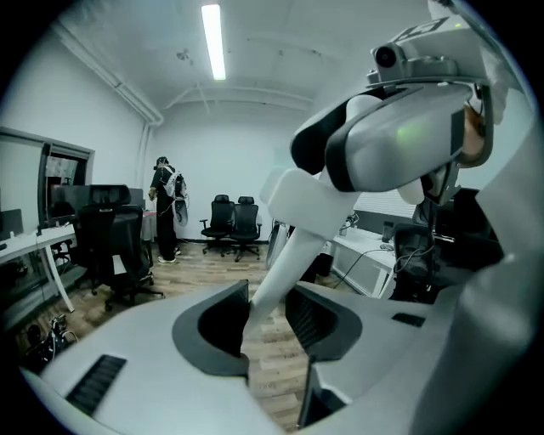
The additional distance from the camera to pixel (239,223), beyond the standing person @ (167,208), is 3 feet.
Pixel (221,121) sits 8 feet from the camera.
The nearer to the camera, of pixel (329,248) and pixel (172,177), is pixel (172,177).
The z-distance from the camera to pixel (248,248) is 8 feet.
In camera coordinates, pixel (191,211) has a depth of 9 feet.
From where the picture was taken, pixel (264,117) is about 9 feet away.
